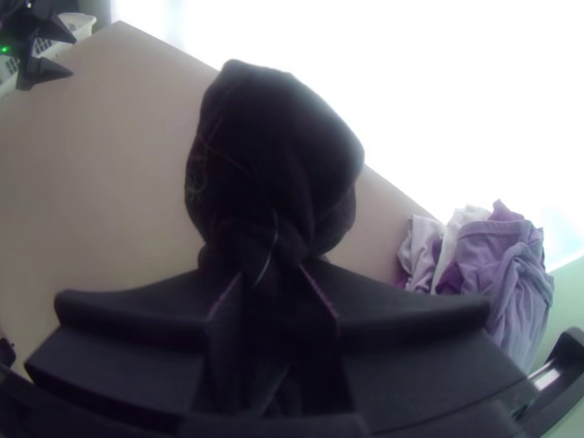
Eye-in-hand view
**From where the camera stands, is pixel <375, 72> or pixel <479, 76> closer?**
pixel <479, 76>

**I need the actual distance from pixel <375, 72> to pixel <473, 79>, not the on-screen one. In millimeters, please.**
about 204 millimetres

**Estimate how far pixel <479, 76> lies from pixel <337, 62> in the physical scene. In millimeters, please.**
about 303 millimetres

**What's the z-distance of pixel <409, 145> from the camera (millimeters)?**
about 580 millimetres

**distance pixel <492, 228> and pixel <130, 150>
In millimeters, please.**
about 605 millimetres

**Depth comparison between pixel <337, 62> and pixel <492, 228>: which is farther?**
pixel <337, 62>

